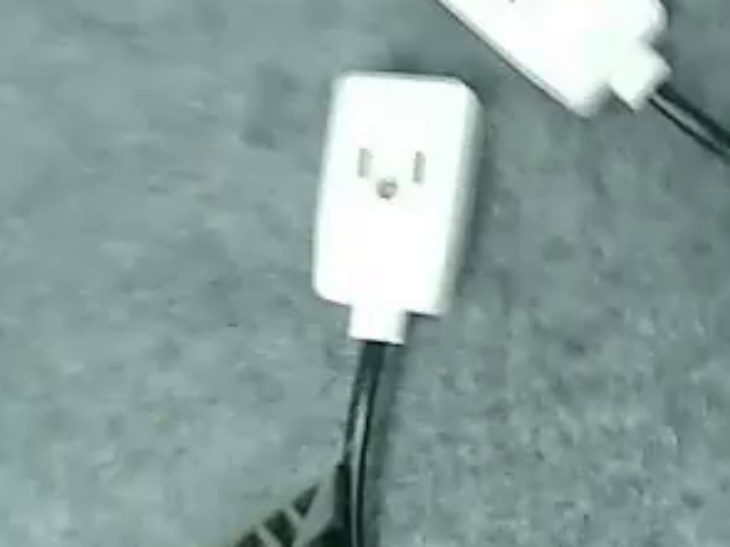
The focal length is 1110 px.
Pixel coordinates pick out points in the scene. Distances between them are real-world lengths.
The estimated distance from pixel <275, 308> to pixel <122, 511> is 6.0 centimetres.
The distance from the camera to pixel <275, 308> is 25.0 centimetres.
The actual distance between pixel <322, 372> and pixel <394, 476> is close to 2.8 centimetres.
The depth of pixel <322, 372> is 24.7 centimetres.
As far as I can tell, pixel <609, 25> is 21.9 centimetres from the camera.
The Euclidean distance from pixel <592, 196> to pixel <609, 25> measures 3.5 centimetres.
Of pixel <347, 164> and pixel <122, 511>, the more remote from the camera is pixel <122, 511>.
From the lens, pixel <394, 476> is about 24.4 centimetres away.
